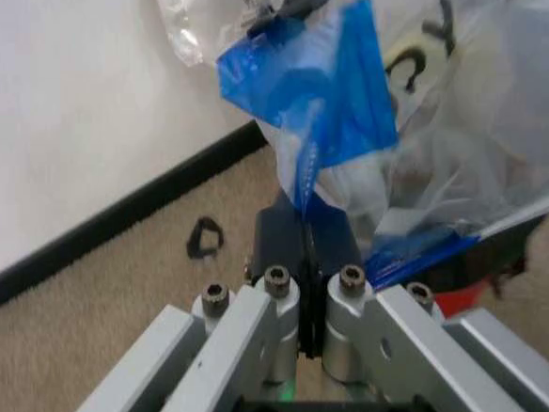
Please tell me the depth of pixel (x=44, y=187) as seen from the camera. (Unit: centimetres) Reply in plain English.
From the viewpoint of this photo, pixel (x=44, y=187) is 44.6 centimetres away.

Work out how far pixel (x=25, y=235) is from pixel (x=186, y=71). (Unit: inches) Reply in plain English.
Between pixel (x=25, y=235) and pixel (x=186, y=71), the distance is 12.8 inches.

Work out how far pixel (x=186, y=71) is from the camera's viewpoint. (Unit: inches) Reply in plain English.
The estimated depth of pixel (x=186, y=71) from the camera is 17.6 inches.

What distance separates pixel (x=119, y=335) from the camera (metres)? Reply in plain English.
In this image, the depth of pixel (x=119, y=335) is roughly 0.450 metres.

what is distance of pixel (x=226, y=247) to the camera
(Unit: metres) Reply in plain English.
The z-distance from the camera to pixel (x=226, y=247) is 0.490 metres.

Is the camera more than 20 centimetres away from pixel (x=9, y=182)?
Yep

